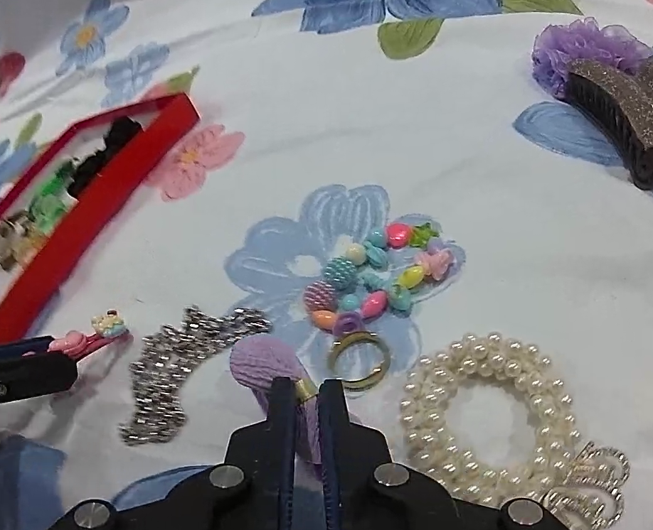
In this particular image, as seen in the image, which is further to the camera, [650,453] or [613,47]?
[613,47]

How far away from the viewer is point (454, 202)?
19.7cm

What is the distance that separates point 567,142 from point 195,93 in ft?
1.004

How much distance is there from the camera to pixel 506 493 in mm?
107

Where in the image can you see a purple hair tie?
(257, 364)

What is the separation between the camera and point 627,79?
180mm

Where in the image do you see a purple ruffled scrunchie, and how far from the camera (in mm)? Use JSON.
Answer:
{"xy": [569, 48], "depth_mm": 219}

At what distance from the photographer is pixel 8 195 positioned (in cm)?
37.5

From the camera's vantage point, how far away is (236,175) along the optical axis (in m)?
0.265

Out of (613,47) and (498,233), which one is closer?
(498,233)

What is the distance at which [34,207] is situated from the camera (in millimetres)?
345

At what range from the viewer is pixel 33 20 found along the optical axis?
519 millimetres

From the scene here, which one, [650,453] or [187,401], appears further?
[187,401]

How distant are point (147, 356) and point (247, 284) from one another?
2.37 inches

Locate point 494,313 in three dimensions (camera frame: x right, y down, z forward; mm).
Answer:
(64, 18, 158)

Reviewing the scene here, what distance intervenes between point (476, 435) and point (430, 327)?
0.162 ft

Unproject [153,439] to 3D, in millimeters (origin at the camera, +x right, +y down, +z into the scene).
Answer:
(-71, 73, 162)

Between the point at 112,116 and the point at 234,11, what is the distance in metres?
0.187

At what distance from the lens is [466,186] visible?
20.1cm
